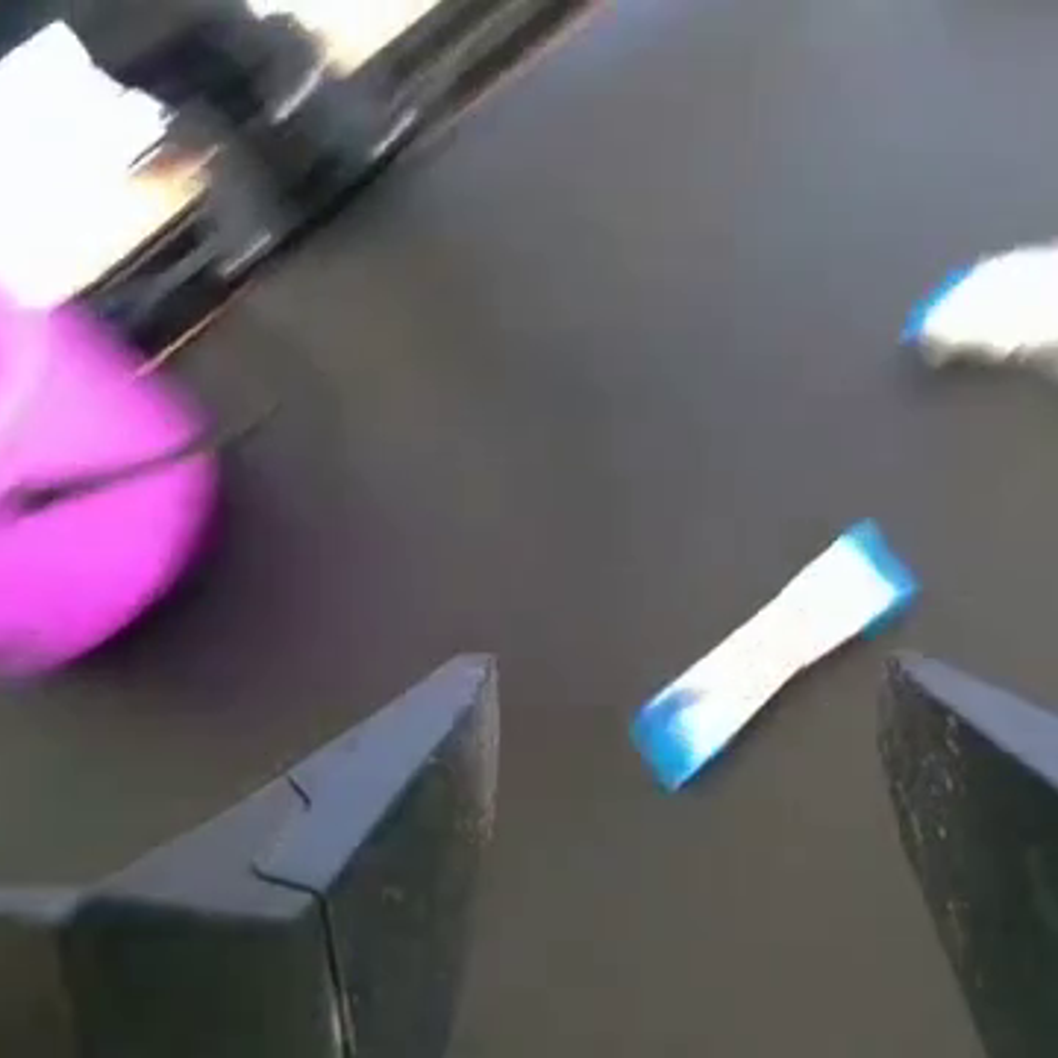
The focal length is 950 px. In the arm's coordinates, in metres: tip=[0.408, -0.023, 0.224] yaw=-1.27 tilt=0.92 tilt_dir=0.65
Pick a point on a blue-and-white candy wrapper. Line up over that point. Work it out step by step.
Blue-and-white candy wrapper: at (844, 598)
Spot straight below the gripper: (950, 902)
Offset right in the picture ≈ -0.020 m
Offset up in the picture ≈ 0.101 m
Picture right, in the arm's axes = (cos(yaw), sin(yaw)) = (cos(-1.27), sin(-1.27)) = (0.296, -0.955)
Picture up, in the arm's axes = (-sin(yaw), cos(yaw)) = (0.955, 0.296)
Move = offset right × picture right + offset up × picture up = -0.020 × (0.296, -0.955) + 0.101 × (0.955, 0.296) = (0.091, 0.049) m
Target = tip + move = (0.408, -0.023) + (0.091, 0.049) = (0.499, 0.026) m
Distance to move = √(0.091² + 0.049²) = 0.103 m
Already lined up (within 0.02 m)? 0.103 ≥ 0.02, so no
